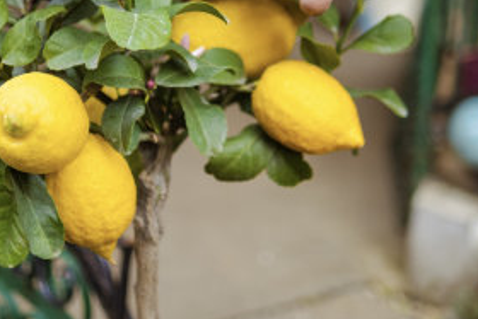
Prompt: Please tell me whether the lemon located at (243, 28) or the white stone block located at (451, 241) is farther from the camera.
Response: white stone block

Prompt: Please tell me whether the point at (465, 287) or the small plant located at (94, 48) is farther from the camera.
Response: point at (465, 287)

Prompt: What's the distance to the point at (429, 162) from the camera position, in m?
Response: 2.545

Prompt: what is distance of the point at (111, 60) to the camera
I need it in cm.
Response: 108.7

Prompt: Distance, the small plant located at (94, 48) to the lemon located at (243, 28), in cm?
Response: 13.5

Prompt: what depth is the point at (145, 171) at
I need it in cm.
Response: 115.6

